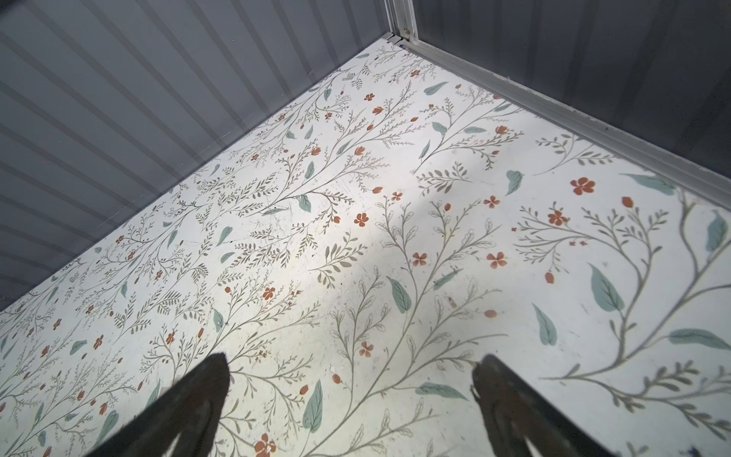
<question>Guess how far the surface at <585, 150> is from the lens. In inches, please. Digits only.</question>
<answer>8.9</answer>
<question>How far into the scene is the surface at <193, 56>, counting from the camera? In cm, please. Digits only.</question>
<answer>42.6</answer>
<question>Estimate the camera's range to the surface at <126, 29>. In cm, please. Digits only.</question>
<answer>37.7</answer>
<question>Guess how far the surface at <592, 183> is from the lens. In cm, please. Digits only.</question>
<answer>21.1</answer>
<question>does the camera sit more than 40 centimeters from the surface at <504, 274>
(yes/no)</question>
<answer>No.</answer>
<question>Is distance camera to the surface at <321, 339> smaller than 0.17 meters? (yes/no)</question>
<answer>No.</answer>
